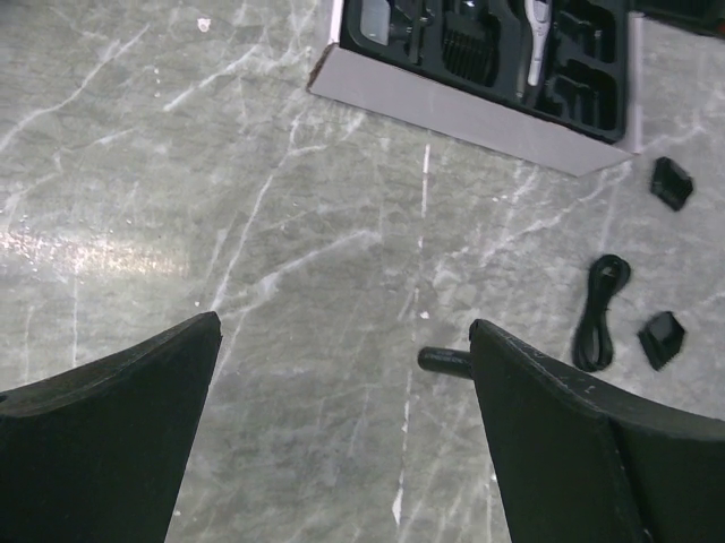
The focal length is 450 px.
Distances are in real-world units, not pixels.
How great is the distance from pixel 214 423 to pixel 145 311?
0.081 metres

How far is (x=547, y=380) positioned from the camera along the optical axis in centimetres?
9.2

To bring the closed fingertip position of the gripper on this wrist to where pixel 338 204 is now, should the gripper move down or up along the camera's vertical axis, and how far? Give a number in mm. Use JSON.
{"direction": "up", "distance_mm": 69}

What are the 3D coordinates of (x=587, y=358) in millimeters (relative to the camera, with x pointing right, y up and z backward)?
(196, -73, -381)

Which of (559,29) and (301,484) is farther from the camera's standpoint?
(559,29)

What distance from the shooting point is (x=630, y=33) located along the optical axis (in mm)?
381

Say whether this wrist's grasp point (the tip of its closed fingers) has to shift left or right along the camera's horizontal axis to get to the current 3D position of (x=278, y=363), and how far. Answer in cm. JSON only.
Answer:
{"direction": "left", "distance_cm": 4.9}

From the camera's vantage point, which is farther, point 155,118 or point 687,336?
point 687,336

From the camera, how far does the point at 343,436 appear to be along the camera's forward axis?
30.7cm

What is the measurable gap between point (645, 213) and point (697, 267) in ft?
0.307

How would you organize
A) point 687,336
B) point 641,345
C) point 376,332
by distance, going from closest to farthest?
point 376,332
point 641,345
point 687,336

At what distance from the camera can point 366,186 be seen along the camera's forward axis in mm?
333

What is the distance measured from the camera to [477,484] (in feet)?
1.126

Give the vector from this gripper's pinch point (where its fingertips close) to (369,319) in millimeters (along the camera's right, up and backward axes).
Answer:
(12, -15, -173)

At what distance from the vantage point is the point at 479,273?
14.33 inches

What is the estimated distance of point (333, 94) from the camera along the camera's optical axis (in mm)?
323

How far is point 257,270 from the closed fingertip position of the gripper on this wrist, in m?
0.161

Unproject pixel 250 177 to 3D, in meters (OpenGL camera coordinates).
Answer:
(-0.075, 0.066, -0.300)

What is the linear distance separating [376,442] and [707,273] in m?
0.421

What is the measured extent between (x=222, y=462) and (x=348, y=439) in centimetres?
8.4

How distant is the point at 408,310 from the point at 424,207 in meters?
0.083

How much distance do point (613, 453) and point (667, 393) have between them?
1.531 feet

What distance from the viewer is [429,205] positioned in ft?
1.156

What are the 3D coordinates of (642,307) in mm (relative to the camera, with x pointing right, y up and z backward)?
(279, -32, -435)

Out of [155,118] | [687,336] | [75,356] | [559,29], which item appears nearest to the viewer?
[75,356]

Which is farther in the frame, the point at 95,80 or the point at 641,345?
the point at 641,345

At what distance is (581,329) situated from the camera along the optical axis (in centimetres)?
39.2
